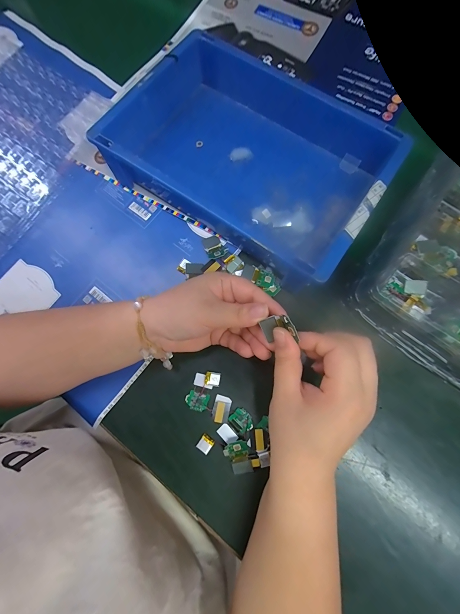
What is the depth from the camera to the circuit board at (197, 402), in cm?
29.3
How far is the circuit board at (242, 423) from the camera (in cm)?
28.7
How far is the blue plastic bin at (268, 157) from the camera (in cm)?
32.2
